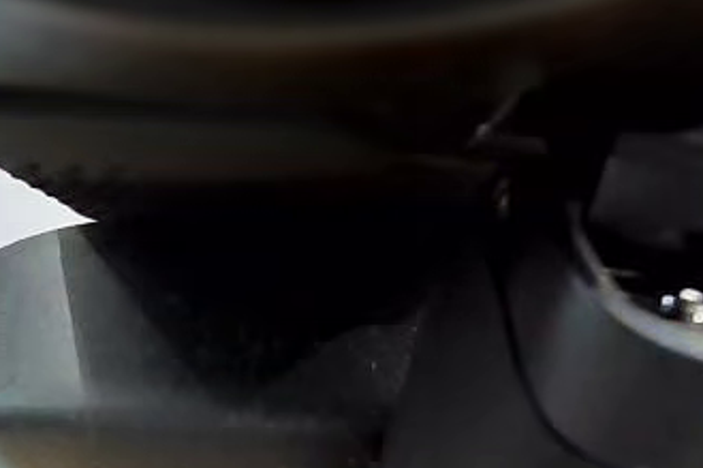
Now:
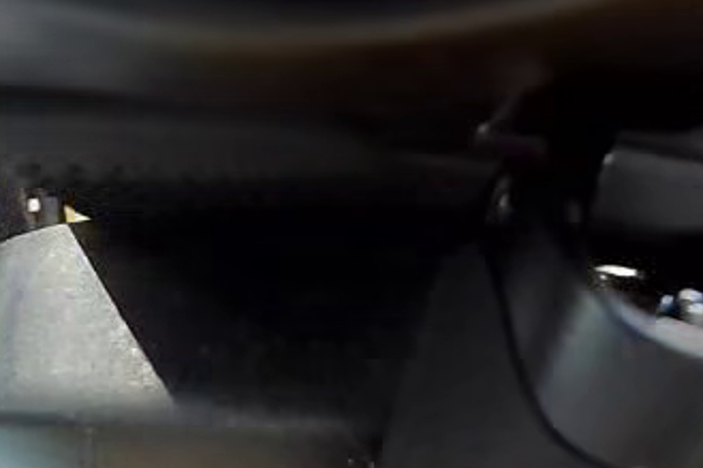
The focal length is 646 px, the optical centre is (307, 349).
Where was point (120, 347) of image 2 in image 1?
moved
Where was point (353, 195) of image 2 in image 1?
on the gripper
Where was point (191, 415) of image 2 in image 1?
moved
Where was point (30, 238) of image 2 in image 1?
on the gripper
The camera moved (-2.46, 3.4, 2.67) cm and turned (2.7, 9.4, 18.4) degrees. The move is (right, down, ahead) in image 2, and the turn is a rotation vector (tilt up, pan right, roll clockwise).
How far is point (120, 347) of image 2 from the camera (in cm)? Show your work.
Match in image 1: it moved, so can't triangulate
Depth ≈ 8.1 cm
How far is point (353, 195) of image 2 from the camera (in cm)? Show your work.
Match in image 1: it moves with the camera, so can't triangulate
Depth ≈ 6.7 cm
